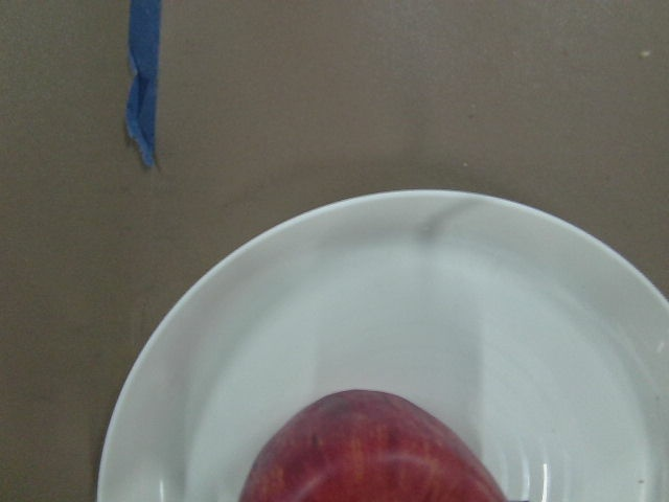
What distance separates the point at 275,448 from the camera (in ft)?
0.427

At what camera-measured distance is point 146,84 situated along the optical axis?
0.153 m

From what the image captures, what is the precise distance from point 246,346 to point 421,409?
0.058 meters

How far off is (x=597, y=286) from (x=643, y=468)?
6.3 cm

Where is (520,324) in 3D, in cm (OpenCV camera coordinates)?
(5.8, 2.2, 15.4)

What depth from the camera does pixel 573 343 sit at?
153mm

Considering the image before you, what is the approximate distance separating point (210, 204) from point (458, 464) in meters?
0.103

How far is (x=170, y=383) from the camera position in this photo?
0.471 ft

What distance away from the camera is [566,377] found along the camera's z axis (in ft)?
0.507

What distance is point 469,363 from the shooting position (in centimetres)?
15.5

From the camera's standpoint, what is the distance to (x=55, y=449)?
0.512 ft

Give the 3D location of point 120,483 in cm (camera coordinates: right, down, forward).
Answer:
(-6.1, 6.6, 13.9)

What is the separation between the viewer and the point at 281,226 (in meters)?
0.138

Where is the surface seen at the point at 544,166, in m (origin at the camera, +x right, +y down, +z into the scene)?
(0.068, -0.028, 0.158)

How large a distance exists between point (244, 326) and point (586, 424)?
113mm

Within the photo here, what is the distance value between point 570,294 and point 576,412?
39 millimetres

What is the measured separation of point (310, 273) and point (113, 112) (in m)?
0.081

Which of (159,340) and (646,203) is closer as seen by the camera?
(159,340)

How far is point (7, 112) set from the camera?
0.501 feet
